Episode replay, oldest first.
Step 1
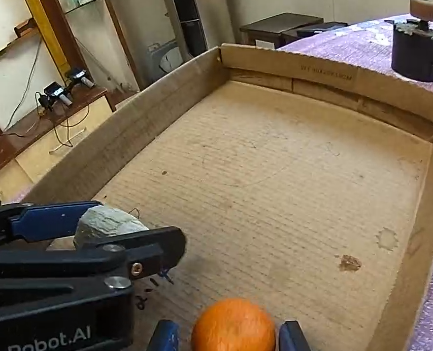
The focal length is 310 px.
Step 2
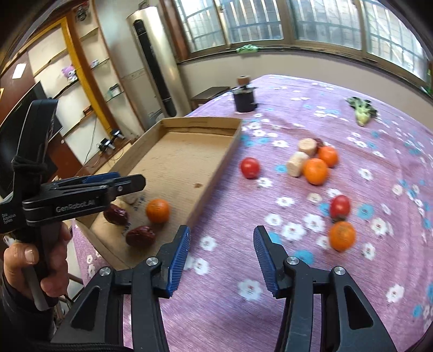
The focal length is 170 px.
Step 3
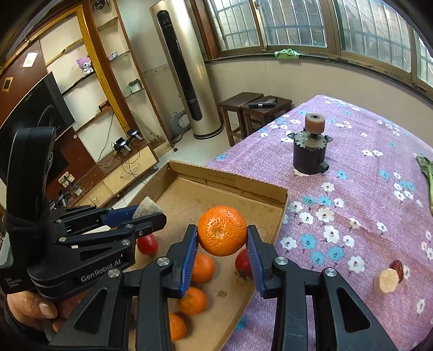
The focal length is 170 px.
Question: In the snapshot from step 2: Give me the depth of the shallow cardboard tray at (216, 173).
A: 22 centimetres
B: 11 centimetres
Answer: A: 22 centimetres

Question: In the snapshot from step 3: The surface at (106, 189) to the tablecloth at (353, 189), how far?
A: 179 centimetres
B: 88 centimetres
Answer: A: 179 centimetres

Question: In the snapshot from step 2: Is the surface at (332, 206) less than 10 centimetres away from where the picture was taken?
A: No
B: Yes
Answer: A: No

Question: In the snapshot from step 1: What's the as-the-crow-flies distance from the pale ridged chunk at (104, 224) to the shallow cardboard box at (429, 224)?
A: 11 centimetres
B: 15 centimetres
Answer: B: 15 centimetres

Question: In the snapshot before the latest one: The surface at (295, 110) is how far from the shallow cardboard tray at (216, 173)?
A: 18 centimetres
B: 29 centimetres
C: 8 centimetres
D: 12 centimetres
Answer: B: 29 centimetres

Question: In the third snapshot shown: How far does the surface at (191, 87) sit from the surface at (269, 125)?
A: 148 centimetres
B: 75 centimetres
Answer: A: 148 centimetres

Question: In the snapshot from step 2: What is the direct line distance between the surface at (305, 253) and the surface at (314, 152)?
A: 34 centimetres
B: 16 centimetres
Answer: B: 16 centimetres

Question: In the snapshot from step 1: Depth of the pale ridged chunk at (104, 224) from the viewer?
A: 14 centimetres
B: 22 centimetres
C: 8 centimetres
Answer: A: 14 centimetres

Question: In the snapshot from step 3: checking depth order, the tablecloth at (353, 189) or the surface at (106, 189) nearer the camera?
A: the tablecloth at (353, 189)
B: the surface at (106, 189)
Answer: A: the tablecloth at (353, 189)

